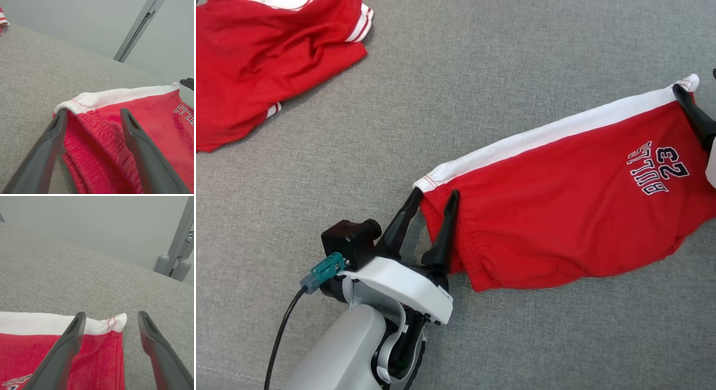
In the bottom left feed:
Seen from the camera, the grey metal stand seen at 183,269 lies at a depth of 437 mm.
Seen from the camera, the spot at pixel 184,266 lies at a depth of 430 mm.
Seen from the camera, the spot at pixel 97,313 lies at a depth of 159 mm.
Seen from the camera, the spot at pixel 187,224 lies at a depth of 356 mm.
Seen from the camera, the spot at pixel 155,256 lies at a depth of 470 mm.
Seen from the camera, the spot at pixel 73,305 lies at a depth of 168 mm.
